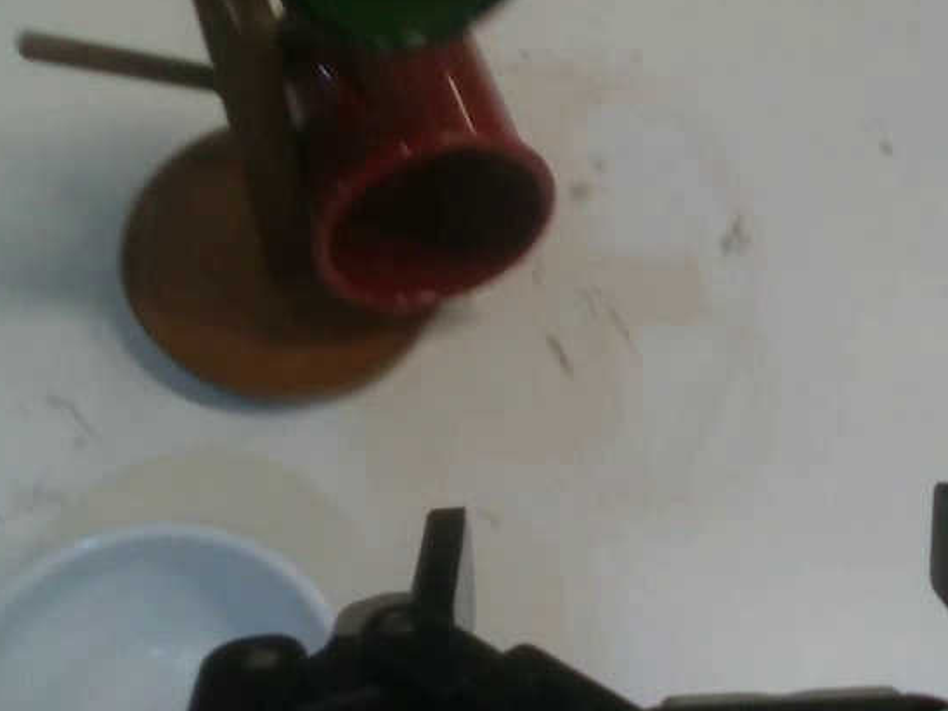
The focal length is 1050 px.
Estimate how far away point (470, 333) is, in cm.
49.3
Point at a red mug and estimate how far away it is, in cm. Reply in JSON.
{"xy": [428, 189], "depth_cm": 46.0}
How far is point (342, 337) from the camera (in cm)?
47.5
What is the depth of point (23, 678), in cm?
39.2
